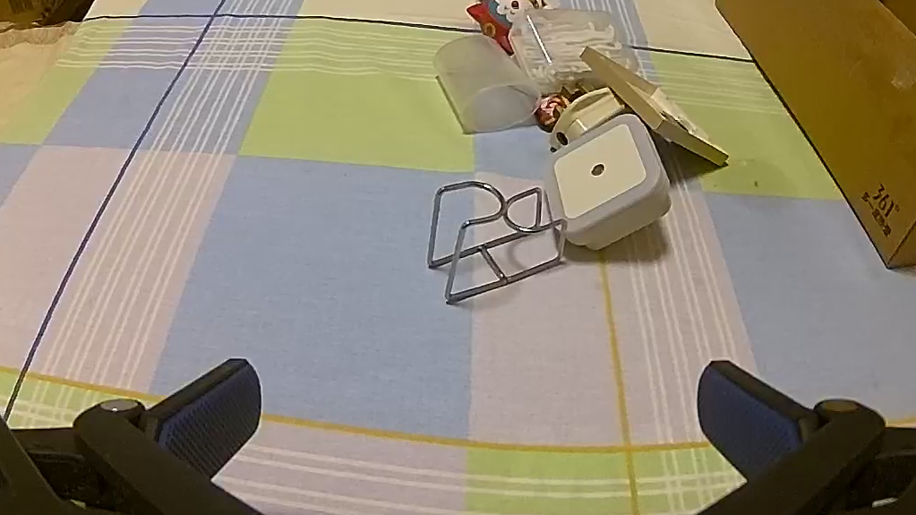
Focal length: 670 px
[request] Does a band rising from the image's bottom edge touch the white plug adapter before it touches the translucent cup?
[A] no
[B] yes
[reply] [B]
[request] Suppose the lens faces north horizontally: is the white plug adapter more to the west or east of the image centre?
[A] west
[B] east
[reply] [B]
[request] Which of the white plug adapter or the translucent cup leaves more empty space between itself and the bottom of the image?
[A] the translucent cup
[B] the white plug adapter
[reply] [A]
